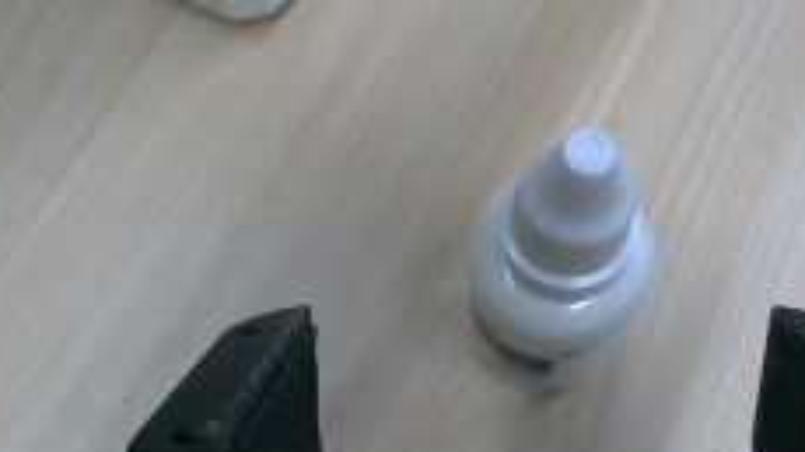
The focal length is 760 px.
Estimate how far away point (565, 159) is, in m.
0.095
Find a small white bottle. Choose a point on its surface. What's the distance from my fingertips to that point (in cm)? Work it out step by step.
Where the fingertips would meet: at (541, 352), depth ≈ 11.2 cm
Small white bottle: at (561, 264), depth ≈ 11.1 cm
Forward = object depth - fingertip depth = 11.1 - 11.2 = -0.1 cm
Right of the fingertips ≈ 0.3 cm
Down from the fingertips ≈ -1.3 cm
Distance = sqrt(forward^2 + right^2 + down^2) = sqrt((-0.1)^2 + 0.3^2 + (-1.3)^2) = 1.3 cm
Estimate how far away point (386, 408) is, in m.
0.167
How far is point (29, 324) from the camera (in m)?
0.173
